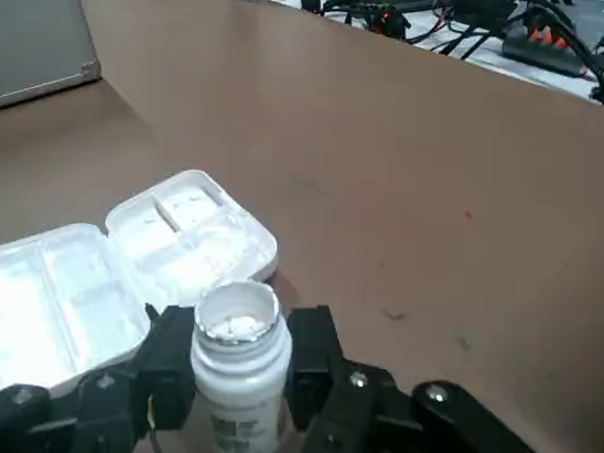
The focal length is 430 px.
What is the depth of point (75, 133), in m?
0.399
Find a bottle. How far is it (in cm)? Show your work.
Position in the image: (238, 348)
Endpoints: (192, 366), (288, 366)
Size in pixels = 288 - 192 = 96 px
Physical size ≈ 2.6 cm
Depth = focal length × physical size / size in pixels = 430 × 2.6 / 96 = 11.6 cm
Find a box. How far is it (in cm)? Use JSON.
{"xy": [94, 277], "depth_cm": 24.0}
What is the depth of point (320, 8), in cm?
69.9
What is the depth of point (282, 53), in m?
0.535
